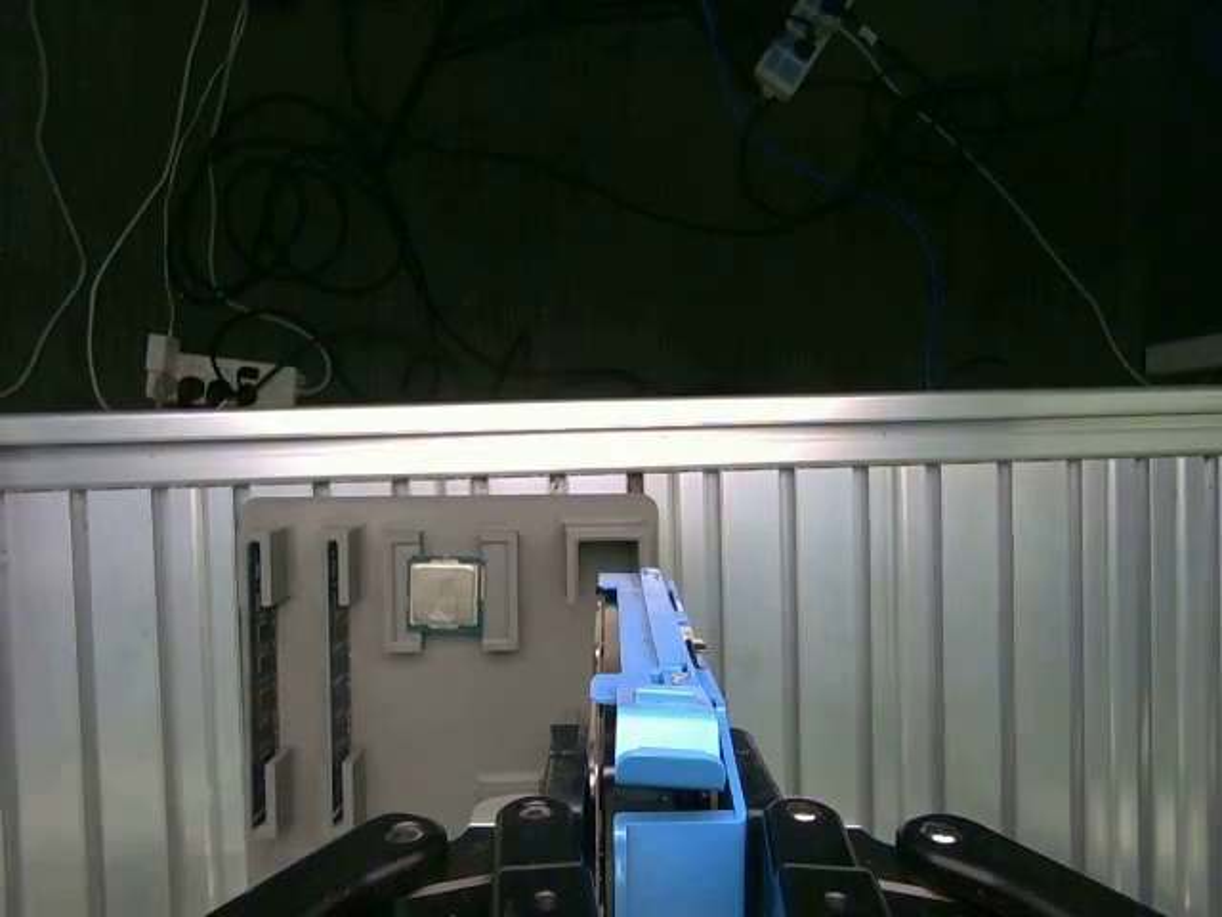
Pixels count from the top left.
- With the gripper opened to 2 cm, will the square processor chip fit between the fingers? True or false?
= false
- For the log: distance between the ribbed aluminium table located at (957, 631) and the disk located at (657, 717) (centimeters)?
= 33.8
- From the camera's point of view, which is nearer: the white power strip or the grey fixture tray?
= grey fixture tray
